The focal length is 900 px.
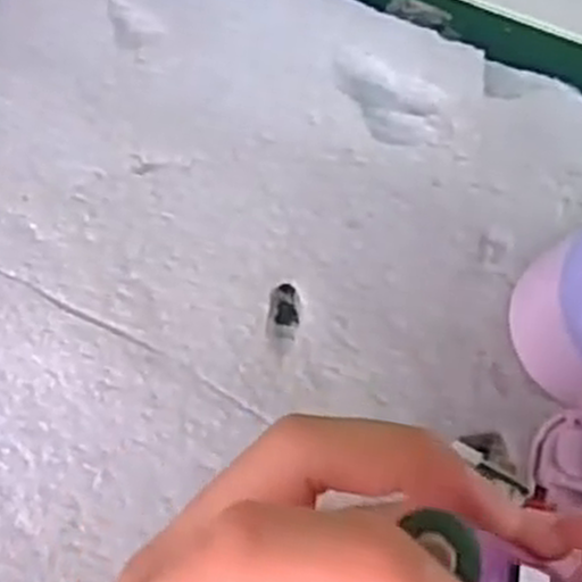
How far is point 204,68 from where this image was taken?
0.309 metres

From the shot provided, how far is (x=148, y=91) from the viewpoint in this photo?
12.00 inches

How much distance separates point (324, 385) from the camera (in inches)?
11.43

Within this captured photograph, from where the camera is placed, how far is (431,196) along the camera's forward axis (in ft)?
1.022

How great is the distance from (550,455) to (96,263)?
0.146m

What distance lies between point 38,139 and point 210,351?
0.305 ft

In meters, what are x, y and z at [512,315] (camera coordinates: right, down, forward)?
(0.069, 0.007, 0.302)

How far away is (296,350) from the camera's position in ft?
0.962

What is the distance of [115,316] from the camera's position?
282 mm

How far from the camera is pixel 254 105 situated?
30.9 centimetres

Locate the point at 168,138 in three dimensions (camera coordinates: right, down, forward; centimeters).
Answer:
(-4.2, -5.2, 30.2)

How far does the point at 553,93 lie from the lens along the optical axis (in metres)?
0.327

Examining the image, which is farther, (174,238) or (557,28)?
(557,28)

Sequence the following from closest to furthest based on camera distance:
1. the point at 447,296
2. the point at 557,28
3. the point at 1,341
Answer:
the point at 1,341 < the point at 447,296 < the point at 557,28

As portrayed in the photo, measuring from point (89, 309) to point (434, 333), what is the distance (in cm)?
11.1

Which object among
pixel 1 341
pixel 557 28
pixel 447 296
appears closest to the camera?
pixel 1 341

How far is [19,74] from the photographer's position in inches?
11.76

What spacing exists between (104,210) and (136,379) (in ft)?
0.188

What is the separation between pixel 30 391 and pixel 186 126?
0.339ft

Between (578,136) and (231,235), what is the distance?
12.5cm

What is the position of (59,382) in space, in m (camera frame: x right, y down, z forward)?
(-0.072, 0.029, 0.275)

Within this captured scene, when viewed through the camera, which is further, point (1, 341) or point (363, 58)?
point (363, 58)
